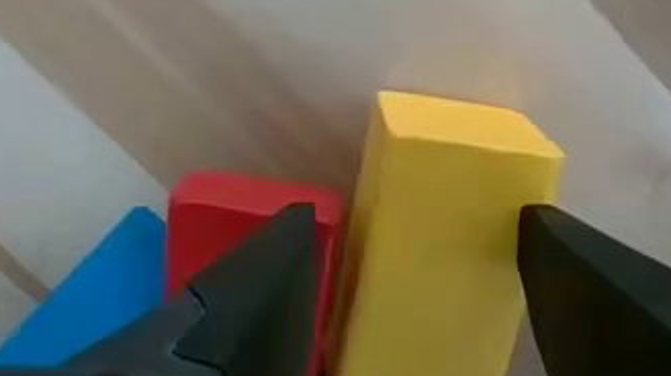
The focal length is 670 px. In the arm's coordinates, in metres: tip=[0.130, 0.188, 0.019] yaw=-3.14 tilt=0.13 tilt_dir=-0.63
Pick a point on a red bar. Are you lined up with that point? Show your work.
Red bar: pixel (230, 219)
Where the gripper would land: (422, 233)
Gap right in the picture: about -0.032 m
Gap up in the picture: about 0.002 m
Picture right, in the arm's axes = (cos(yaw), sin(yaw)) = (cos(-3.14), sin(-3.14)) = (-1.000, -0.002)
Picture up, in the arm's axes = (-sin(yaw), cos(yaw)) = (0.002, -1.000)
Move = gap right * picture right + gap up * picture up = -0.032 * (-1.000, -0.002) + 0.002 * (0.002, -1.000) = (0.032, -0.002) m
Target = tip + move = (0.130, 0.188) + (0.032, -0.002) = (0.162, 0.186) m
Length of the move = sqrt(0.032^2 + (-0.002)^2) = 0.032 m
Lined up (within 0.02 m)? 0.032 >= 0.02, so no
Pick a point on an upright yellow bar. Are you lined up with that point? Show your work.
Upright yellow bar: pixel (434, 258)
Where the gripper would land: (422, 233)
Gap right in the picture: about 0.002 m
Gap up in the picture: about -0.002 m
Picture right, in the arm's axes = (cos(yaw), sin(yaw)) = (cos(-3.14), sin(-3.14)) = (-1.000, -0.002)
Picture up, in the arm's axes = (-sin(yaw), cos(yaw)) = (0.002, -1.000)
Move = gap right * picture right + gap up * picture up = 0.002 * (-1.000, -0.002) + (-0.002) * (0.002, -1.000) = (-0.002, 0.002) m
Target = tip + move = (0.130, 0.188) + (-0.002, 0.002) = (0.128, 0.190) m
Length of the move = sqrt((-0.002)^2 + 0.002^2) = 0.003 m
Lined up (within 0.02 m)? 0.003 < 0.02, so yes
